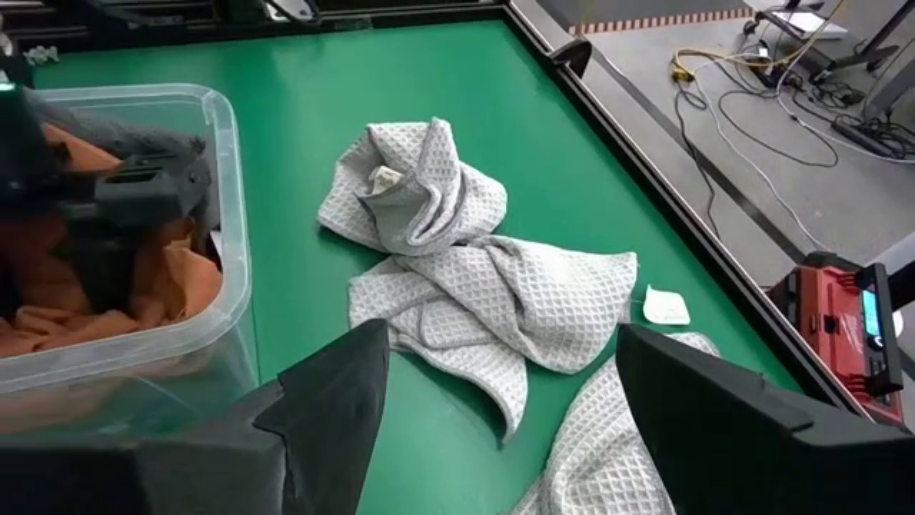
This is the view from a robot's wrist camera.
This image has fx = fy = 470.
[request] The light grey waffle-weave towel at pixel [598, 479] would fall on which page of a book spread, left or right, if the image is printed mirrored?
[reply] Left
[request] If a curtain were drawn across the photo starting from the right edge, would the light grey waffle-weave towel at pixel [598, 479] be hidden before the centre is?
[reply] Yes
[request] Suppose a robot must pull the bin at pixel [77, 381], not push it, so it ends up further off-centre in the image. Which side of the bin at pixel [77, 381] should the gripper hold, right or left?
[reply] Left
